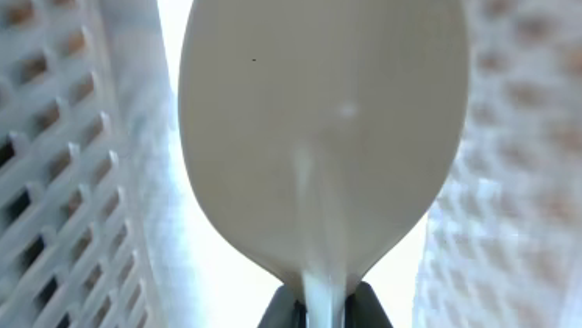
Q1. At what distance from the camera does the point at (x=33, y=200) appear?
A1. About 12.6 cm

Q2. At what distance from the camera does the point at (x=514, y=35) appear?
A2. About 15.0 cm

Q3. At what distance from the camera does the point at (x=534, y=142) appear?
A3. About 16.7 cm

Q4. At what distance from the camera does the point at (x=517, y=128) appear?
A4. About 16.5 cm

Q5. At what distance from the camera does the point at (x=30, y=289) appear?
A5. About 12.6 cm

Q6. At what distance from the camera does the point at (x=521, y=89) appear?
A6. About 15.8 cm

